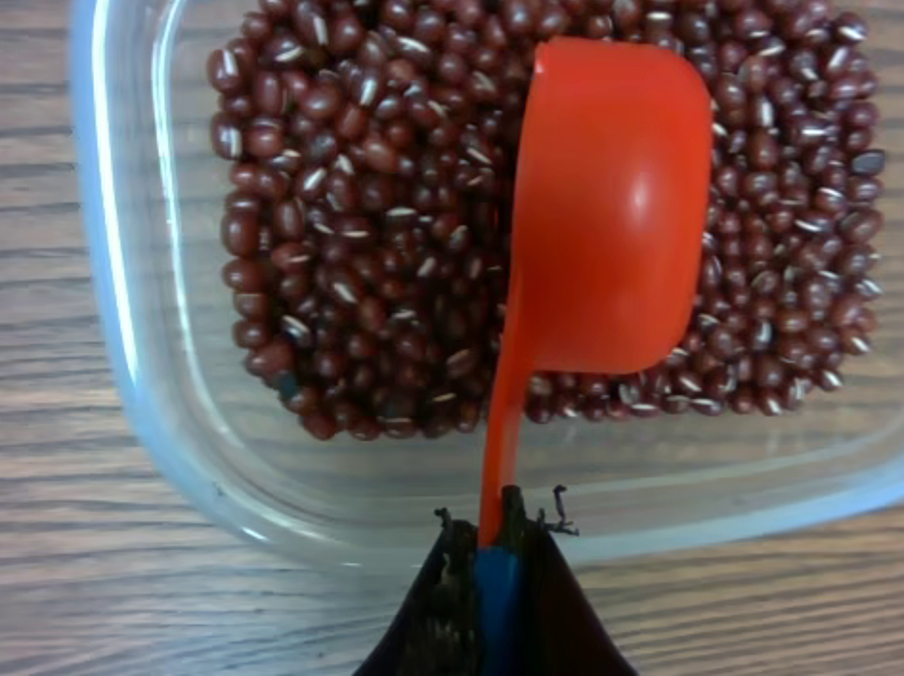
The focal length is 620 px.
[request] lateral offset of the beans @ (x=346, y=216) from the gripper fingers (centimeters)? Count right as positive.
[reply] -3.9
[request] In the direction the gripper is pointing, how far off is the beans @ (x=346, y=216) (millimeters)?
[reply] 70
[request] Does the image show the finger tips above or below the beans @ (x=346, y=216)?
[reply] below
